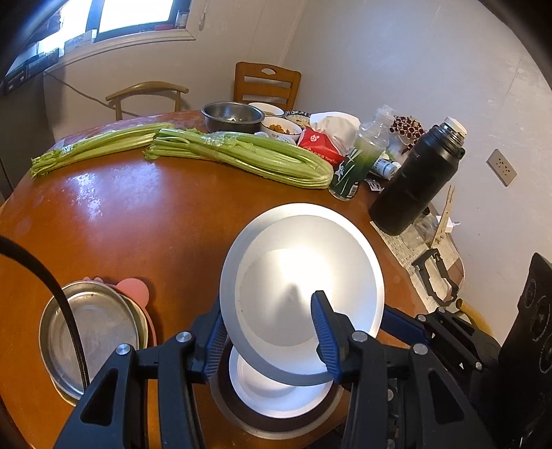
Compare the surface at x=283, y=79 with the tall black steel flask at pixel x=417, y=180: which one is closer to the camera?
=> tall black steel flask at pixel x=417, y=180
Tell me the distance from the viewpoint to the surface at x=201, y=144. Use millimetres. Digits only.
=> 381
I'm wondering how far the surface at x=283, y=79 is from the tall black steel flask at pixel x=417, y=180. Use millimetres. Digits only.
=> 1100
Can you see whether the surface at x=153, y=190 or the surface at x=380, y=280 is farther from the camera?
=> surface at x=153, y=190
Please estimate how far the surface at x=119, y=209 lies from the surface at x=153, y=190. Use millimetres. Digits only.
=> 73
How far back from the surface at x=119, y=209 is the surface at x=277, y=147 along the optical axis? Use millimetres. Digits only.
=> 116
